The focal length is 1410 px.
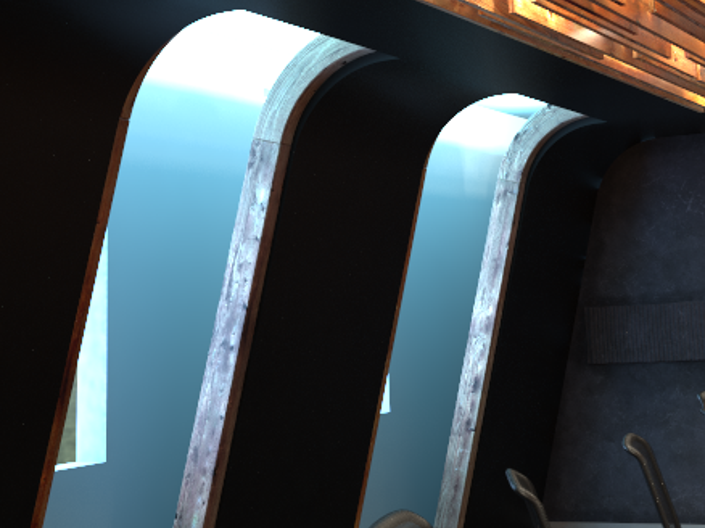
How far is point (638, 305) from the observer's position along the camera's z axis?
1159cm

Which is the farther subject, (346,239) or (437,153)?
(437,153)

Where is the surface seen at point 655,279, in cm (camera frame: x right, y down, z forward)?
(244, 12, 1152)

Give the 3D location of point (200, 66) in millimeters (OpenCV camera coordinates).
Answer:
(-962, -1233, 8894)

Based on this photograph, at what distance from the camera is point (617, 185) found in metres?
11.7

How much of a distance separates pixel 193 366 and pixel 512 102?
4.93m

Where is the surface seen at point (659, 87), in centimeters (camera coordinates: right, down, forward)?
(172, -97, 782)

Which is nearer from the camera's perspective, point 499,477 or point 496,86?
point 496,86

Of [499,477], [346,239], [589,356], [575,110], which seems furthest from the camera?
[589,356]

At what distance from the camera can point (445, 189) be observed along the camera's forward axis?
11989mm

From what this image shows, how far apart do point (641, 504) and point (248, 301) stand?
5230mm

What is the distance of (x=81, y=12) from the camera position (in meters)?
5.55

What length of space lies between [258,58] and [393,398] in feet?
9.63

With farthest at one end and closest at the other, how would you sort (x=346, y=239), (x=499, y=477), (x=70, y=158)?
(x=499, y=477)
(x=346, y=239)
(x=70, y=158)

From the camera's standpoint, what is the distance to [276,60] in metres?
9.69

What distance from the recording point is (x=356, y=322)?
28.0ft

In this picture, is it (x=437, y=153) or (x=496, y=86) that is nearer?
(x=496, y=86)

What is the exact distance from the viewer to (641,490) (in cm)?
1159

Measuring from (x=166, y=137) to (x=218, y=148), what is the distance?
544mm

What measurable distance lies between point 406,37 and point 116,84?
4.68 feet

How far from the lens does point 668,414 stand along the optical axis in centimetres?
1147

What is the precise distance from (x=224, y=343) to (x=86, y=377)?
0.97 metres

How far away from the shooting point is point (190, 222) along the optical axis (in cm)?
875
